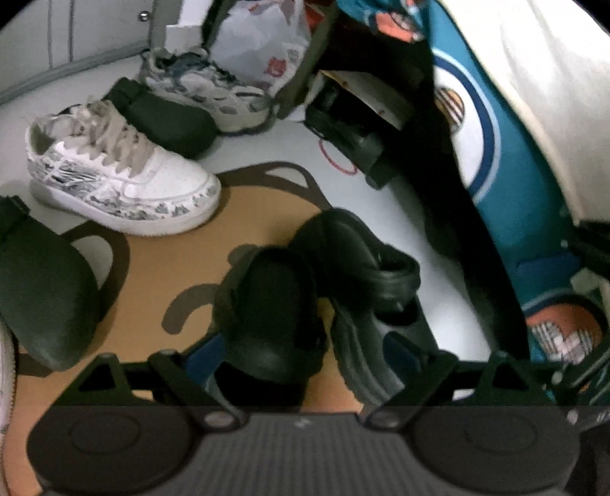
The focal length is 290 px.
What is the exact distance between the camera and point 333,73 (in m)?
0.431

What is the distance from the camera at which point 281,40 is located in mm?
379

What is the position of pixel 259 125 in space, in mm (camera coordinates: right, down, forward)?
(-75, -251, 464)

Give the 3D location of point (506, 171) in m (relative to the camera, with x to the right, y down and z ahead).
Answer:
(0.180, -0.082, 0.191)

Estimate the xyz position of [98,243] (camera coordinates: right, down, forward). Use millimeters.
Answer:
(-240, -27, 277)

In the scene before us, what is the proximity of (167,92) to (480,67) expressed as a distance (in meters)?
0.427

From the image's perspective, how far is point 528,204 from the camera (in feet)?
0.628

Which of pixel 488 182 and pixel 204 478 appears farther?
pixel 488 182

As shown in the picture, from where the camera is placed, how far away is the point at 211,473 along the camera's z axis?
0.041 metres

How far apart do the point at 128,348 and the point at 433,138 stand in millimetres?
491

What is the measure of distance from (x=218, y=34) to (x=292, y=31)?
0.502 feet

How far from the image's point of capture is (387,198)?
0.474m

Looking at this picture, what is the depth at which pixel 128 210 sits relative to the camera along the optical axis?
27.7 centimetres

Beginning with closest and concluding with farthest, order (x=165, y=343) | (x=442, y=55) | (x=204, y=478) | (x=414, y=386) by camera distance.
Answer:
(x=204, y=478), (x=414, y=386), (x=442, y=55), (x=165, y=343)

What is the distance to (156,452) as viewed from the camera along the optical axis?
4.5 cm

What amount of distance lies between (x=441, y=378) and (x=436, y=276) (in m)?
0.395

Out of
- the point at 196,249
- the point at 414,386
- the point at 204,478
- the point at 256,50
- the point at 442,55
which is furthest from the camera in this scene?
the point at 256,50

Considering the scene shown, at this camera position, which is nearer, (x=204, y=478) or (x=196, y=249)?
(x=204, y=478)

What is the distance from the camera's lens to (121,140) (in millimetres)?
253

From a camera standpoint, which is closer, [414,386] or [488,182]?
[414,386]

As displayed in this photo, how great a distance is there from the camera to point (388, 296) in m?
0.252

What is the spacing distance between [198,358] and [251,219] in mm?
281

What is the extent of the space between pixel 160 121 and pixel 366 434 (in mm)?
406
